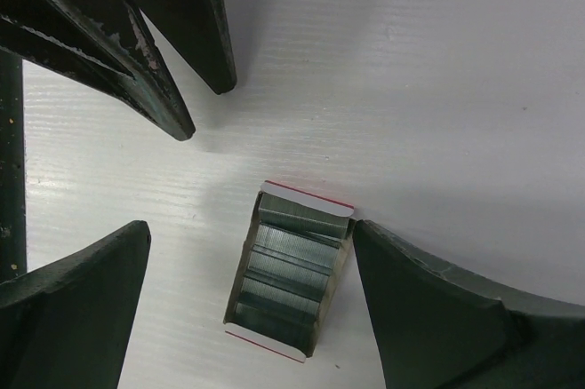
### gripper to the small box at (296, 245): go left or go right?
Right

